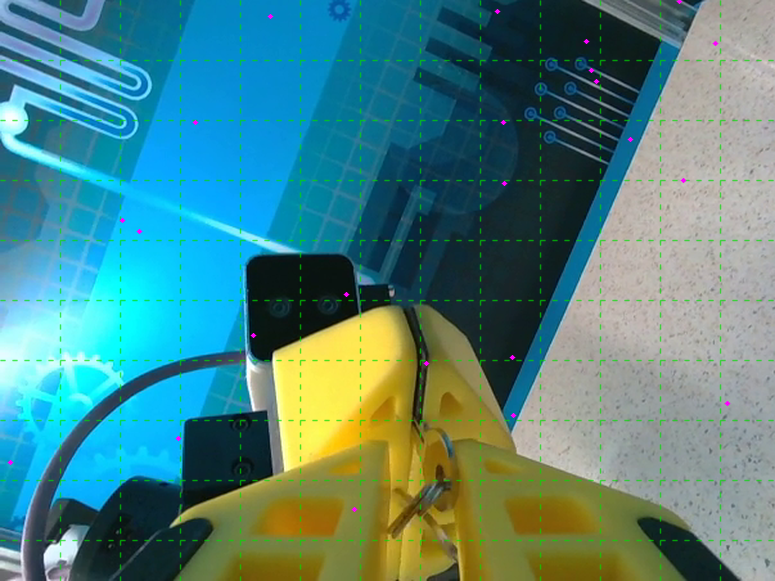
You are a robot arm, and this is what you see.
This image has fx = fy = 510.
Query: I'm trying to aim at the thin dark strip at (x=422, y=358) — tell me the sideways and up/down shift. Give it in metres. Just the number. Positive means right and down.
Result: 0.000, -0.016
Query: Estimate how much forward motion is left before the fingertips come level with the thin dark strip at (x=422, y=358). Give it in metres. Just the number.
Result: 0.011
